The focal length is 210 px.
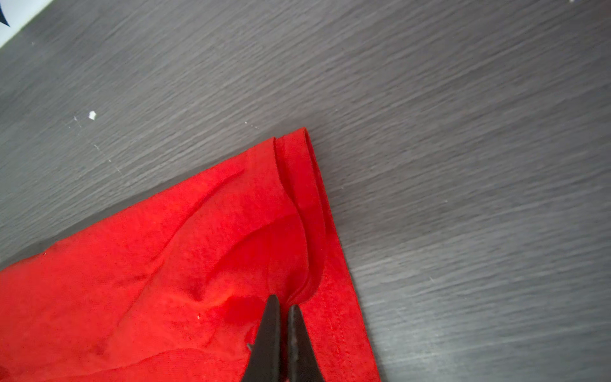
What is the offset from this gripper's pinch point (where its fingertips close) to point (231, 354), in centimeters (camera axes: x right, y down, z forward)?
(-3.8, 4.7, 4.3)

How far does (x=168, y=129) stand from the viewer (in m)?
0.158

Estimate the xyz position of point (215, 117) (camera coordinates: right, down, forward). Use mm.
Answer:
(-53, -48, 147)

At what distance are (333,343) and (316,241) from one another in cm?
5.9

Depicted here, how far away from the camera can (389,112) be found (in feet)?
0.392

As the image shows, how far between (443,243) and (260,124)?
0.407 ft

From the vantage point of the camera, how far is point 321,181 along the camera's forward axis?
0.415 feet

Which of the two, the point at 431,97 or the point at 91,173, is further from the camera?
the point at 91,173

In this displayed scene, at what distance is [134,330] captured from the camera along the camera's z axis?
15.3 cm

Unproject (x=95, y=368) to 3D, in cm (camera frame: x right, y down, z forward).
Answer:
(-15.9, 13.2, 17.2)

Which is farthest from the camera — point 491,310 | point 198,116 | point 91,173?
point 91,173

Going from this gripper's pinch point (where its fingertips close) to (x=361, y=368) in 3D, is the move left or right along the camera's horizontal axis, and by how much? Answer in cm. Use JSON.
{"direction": "right", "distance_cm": 4.1}

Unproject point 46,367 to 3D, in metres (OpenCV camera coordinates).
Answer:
(-0.218, 0.145, 0.187)

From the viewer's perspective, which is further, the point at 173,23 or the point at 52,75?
the point at 52,75

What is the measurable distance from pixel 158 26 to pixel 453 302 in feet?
0.838

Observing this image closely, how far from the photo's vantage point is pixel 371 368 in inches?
4.82

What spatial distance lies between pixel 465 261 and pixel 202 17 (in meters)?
0.216

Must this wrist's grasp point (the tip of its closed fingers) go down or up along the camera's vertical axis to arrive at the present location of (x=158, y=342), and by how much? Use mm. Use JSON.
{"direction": "down", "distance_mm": 48}

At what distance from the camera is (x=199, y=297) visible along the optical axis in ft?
0.452

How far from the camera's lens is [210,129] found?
0.488 ft

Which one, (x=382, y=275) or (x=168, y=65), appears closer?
(x=382, y=275)

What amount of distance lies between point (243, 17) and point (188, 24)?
4.3 cm

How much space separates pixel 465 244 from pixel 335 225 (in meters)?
0.067

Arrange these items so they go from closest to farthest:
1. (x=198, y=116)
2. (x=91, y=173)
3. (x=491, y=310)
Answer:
(x=491, y=310), (x=198, y=116), (x=91, y=173)

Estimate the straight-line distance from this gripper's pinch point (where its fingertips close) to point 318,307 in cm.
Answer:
4.0

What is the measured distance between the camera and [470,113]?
0.110m

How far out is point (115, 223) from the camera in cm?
15.9
